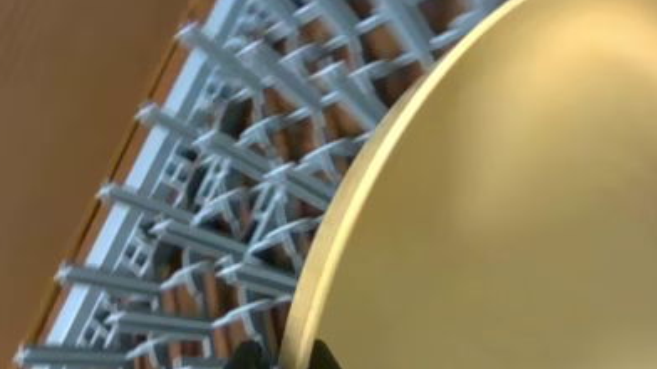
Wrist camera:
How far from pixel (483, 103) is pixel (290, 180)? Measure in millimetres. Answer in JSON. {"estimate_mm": 213}
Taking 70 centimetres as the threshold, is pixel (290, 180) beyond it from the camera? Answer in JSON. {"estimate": false}
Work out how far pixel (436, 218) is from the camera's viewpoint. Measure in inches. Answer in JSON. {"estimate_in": 5}
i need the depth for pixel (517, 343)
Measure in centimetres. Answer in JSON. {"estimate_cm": 15}
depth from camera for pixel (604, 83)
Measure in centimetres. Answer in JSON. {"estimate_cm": 16}
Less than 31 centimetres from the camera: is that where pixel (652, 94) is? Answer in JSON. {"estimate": true}
